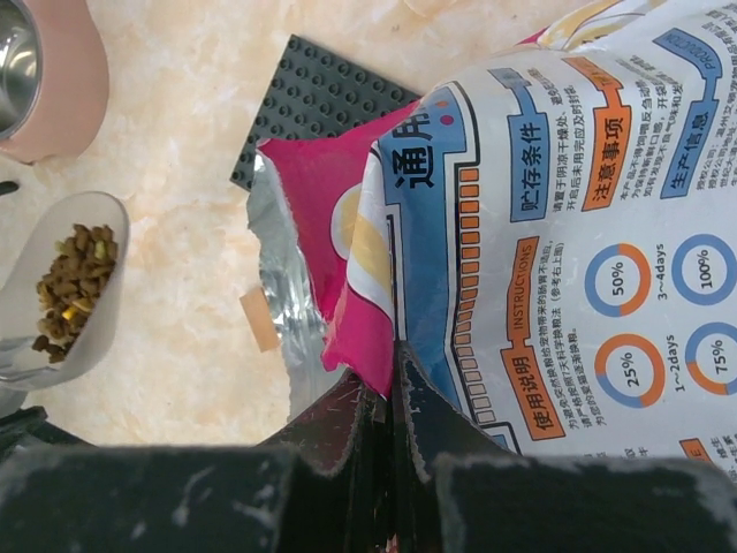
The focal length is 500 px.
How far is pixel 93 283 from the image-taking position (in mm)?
252

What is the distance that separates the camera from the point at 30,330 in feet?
0.901

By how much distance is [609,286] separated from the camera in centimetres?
19.4

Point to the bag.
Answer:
[627,230]

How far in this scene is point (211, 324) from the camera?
45.3cm

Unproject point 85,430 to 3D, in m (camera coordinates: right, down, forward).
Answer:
(-0.288, 0.157, 0.523)

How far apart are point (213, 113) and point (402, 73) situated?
0.560 feet

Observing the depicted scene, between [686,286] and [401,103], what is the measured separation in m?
0.240

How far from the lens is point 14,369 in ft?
0.883

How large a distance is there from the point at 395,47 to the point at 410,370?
321 millimetres

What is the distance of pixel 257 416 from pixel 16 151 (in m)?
0.328

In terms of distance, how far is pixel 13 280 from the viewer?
542mm

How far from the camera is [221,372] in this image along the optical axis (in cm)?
45.3

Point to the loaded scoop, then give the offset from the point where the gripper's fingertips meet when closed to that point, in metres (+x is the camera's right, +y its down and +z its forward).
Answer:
[62,289], offset (-0.159, -0.015, 0.111)

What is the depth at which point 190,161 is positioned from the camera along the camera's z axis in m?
0.448

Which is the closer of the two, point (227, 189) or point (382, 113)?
point (382, 113)

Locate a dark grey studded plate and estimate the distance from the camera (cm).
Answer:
(316,104), 39.0 cm

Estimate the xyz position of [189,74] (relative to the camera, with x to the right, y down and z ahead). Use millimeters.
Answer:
(-154, -175, 441)

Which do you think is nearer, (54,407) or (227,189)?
(227,189)

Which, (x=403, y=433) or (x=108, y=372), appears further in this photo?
(x=108, y=372)
